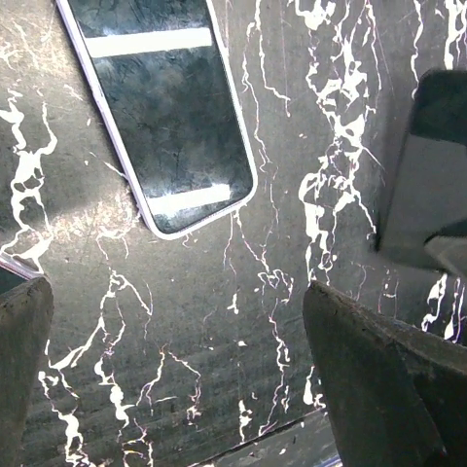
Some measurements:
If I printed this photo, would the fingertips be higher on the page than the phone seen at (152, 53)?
No.
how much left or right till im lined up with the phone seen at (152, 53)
Around 1.4 cm to the left.
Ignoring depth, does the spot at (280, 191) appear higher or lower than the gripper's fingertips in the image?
In the image, the spot at (280, 191) appears higher than the gripper's fingertips.
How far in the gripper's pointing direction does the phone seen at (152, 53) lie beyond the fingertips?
Approximately 13.0 cm.
